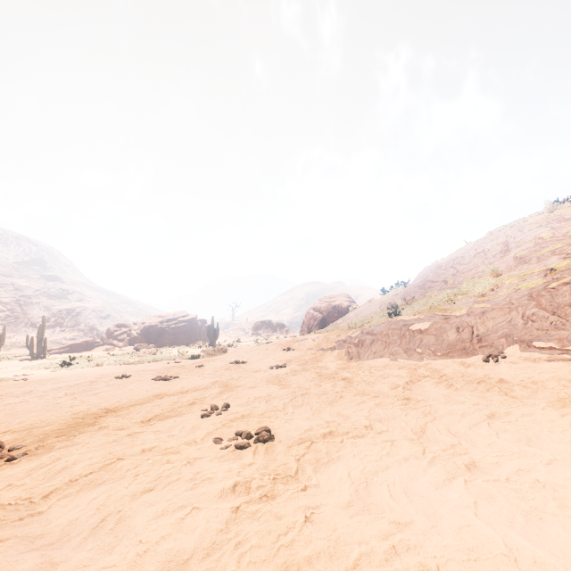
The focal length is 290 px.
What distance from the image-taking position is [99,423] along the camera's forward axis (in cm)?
421

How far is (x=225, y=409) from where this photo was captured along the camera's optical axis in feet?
14.6

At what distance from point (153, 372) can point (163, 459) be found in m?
7.73

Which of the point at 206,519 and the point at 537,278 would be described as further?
the point at 537,278

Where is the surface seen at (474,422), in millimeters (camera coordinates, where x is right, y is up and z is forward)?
(2170, -1575, 3283)

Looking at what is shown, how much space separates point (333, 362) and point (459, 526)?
280 inches

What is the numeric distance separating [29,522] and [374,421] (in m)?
3.33

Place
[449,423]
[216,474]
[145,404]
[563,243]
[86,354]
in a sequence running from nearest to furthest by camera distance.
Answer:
[216,474]
[449,423]
[145,404]
[563,243]
[86,354]

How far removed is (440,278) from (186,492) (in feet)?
40.5

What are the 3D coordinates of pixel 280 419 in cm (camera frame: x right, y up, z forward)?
(-7, -182, 386)

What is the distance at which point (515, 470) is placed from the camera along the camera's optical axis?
2211 mm

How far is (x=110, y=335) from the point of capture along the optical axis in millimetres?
38844

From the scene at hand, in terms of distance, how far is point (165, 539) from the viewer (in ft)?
5.59

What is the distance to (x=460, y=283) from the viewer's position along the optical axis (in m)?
10.5

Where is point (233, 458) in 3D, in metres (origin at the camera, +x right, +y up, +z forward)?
(-0.51, -1.70, 2.81)

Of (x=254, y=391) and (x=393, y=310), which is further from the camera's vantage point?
(x=393, y=310)

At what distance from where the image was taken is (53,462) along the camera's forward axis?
2.93 meters

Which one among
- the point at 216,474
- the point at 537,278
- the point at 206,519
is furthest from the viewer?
the point at 537,278

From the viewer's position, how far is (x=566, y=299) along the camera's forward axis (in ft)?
18.7

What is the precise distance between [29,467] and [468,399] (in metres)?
5.30

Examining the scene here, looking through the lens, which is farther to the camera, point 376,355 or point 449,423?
point 376,355

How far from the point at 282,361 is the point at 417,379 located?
470cm

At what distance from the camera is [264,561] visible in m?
1.50
